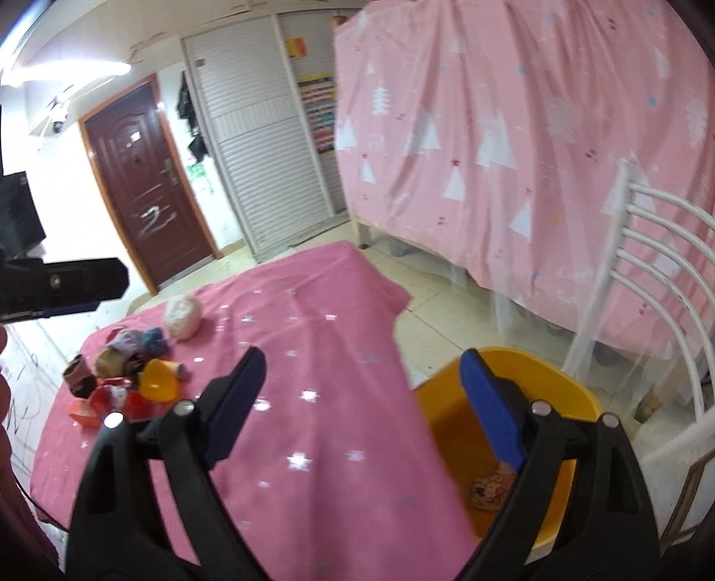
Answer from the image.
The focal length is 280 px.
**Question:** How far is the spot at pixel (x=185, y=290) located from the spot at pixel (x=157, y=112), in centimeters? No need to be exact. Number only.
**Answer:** 173

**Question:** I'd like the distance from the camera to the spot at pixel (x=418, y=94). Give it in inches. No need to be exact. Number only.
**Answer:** 37

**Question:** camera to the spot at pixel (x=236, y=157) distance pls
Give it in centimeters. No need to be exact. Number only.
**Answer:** 173

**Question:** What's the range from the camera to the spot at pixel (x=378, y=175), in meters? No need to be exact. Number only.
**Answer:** 1.39

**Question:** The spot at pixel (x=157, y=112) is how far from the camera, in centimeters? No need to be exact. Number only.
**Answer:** 162

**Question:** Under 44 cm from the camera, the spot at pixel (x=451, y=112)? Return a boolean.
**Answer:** false

